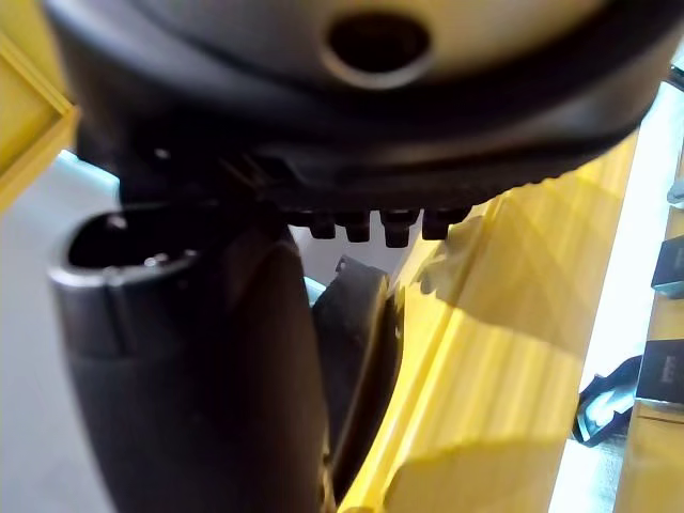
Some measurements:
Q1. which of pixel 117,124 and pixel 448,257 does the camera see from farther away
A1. pixel 448,257

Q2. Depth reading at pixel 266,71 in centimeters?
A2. 5.0 centimetres

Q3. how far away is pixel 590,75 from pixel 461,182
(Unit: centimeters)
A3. 2.4 centimetres

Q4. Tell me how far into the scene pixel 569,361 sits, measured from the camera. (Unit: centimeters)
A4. 10.7 centimetres

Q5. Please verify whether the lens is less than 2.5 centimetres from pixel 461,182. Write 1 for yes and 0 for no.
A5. 0

